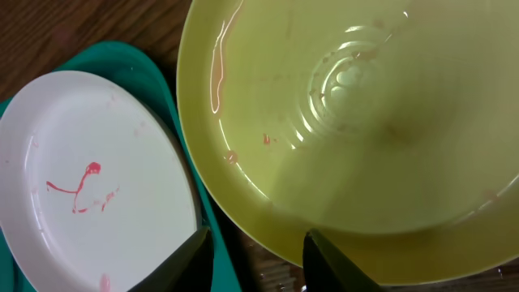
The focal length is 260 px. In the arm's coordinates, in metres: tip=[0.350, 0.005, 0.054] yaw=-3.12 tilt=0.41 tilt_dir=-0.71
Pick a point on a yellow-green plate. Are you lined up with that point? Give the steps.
Yellow-green plate: at (366, 122)
Where the gripper would land: (289, 189)
Gap right in the picture ≈ 0.039 m
Gap up in the picture ≈ 0.040 m
Picture right, in the arm's axes = (cos(yaw), sin(yaw)) = (cos(-3.12), sin(-3.12)) = (-1.000, -0.022)
Picture up, in the arm's axes = (-sin(yaw), cos(yaw)) = (0.022, -1.000)
Move = gap right * picture right + gap up * picture up = 0.039 * (-1.000, -0.022) + 0.040 * (0.022, -1.000) = (-0.038, -0.041) m
Goal = tip + move = (0.350, 0.005) + (-0.038, -0.041) = (0.312, -0.036) m
Length of the move = sqrt((-0.038)^2 + (-0.041)^2) = 0.056 m
Lined up (within 0.02 m)? 0.056 >= 0.02, so no
